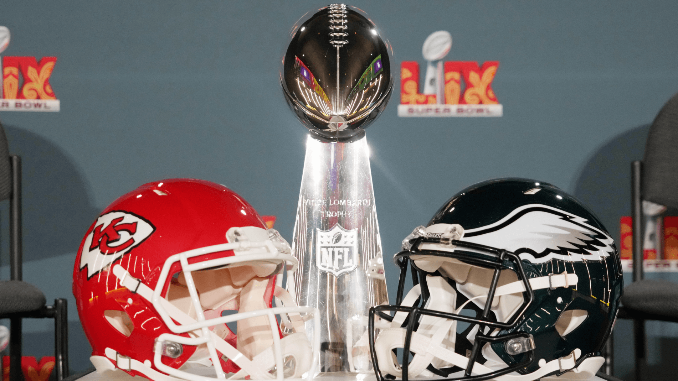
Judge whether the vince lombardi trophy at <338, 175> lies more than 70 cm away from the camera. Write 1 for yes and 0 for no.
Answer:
1
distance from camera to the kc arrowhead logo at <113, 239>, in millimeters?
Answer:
996 mm
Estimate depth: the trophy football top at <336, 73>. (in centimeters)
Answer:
115.4 cm
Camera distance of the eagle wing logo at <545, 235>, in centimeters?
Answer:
100.9 cm
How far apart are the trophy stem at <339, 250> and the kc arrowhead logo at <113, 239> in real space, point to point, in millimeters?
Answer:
342 mm
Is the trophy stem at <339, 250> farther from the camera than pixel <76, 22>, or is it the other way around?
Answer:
pixel <76, 22>
